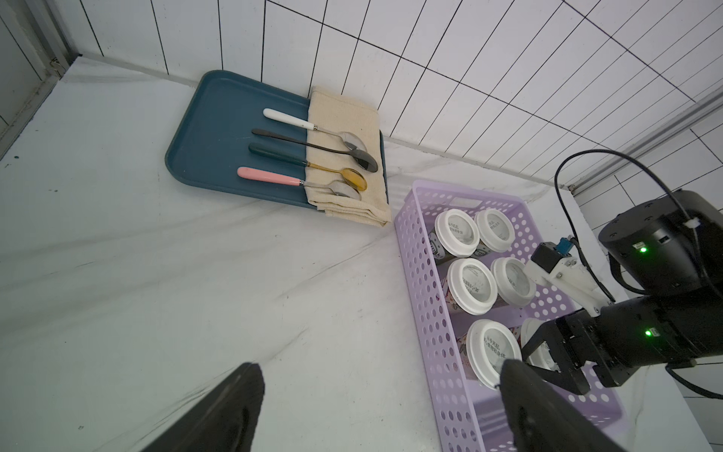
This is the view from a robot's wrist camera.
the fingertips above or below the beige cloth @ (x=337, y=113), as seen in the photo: Below.
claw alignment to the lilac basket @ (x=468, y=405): 9.7 centimeters right; 17.9 centimeters down.
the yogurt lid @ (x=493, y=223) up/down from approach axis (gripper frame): 9.6 centimeters down.
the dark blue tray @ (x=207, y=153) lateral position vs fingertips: 23.0 centimeters left.
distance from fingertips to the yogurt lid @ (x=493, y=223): 38.4 centimeters.
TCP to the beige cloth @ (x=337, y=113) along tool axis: 44.1 centimeters.
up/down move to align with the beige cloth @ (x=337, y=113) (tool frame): 5.2 centimeters up.
